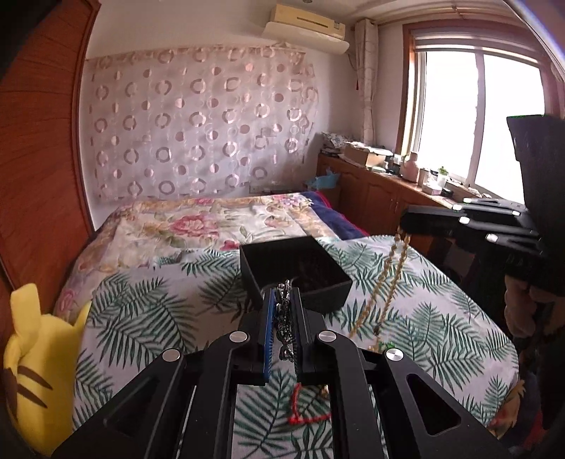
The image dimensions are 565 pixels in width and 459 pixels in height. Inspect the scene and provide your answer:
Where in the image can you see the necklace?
(388, 303)

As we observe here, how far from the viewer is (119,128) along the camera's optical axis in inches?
53.00

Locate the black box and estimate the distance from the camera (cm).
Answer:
(295, 270), 37.6 cm

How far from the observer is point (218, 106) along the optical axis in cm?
163.9

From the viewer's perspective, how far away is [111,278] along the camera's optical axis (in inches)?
12.01

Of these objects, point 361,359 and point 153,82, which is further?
point 153,82

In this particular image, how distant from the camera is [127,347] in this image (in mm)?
204

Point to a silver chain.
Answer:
(284, 324)

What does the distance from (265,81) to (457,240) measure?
216.6 centimetres

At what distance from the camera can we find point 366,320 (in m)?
0.290

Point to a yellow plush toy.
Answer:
(38, 370)

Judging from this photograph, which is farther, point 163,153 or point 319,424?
point 163,153

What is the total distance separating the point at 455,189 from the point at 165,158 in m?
2.464

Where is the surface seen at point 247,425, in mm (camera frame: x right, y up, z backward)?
(-35, -185, -157)

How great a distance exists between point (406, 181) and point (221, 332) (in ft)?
5.665

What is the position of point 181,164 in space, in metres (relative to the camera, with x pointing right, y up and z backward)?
(-0.933, 0.709, -1.777)

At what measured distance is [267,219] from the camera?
48.62 inches

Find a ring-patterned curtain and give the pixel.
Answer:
[198, 119]

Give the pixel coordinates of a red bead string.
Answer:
(293,420)

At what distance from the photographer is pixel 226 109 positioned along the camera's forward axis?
1683mm

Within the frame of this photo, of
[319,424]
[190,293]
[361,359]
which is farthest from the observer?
[190,293]

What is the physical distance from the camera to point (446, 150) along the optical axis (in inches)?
53.49

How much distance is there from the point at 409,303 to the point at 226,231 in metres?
0.906
